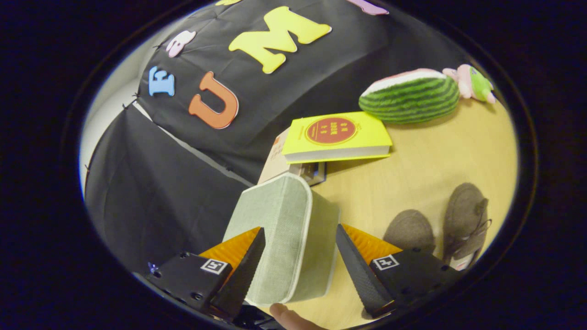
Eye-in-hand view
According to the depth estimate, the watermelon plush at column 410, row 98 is 22 centimeters from the camera.
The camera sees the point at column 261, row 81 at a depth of 53 centimeters.
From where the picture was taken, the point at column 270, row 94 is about 57 centimeters away.
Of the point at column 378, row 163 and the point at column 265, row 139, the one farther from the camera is the point at column 265, row 139.
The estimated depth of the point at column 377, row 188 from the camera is 29 centimeters.
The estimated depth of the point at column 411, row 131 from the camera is 29 centimeters.
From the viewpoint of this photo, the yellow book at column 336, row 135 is 36 centimeters away.
